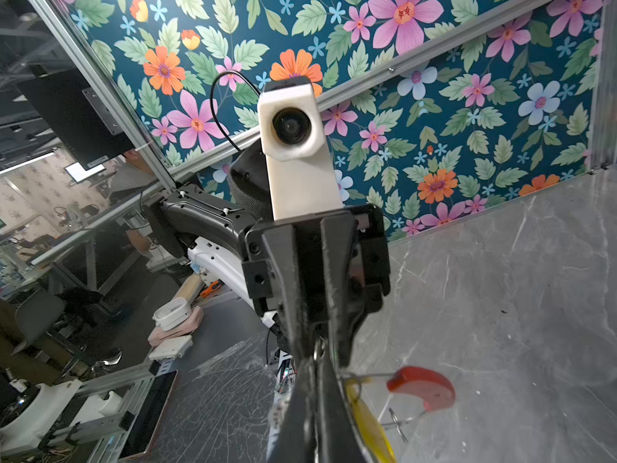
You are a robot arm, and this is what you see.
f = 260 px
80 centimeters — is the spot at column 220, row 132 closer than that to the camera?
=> yes
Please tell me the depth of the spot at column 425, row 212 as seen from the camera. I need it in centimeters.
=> That's 73.7 centimeters.
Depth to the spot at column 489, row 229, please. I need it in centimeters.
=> It's about 60.0 centimeters away.
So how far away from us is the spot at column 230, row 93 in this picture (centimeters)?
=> I'd estimate 59.4 centimeters.
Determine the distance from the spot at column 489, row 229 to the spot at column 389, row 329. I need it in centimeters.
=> Around 33.2 centimeters.
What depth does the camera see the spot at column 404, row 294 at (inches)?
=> I'd say 22.4 inches.
